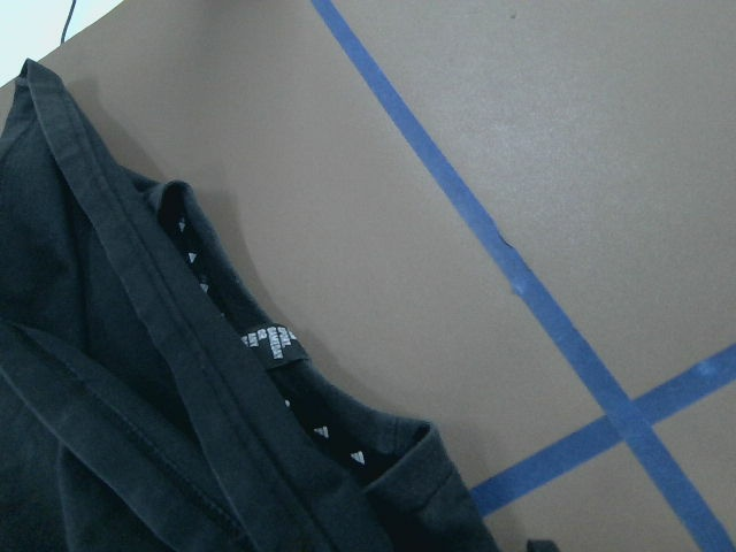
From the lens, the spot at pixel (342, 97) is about 28.4 centimetres away.
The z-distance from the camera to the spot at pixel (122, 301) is 27.2 centimetres.
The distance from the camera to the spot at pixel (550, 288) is 20.9 centimetres.
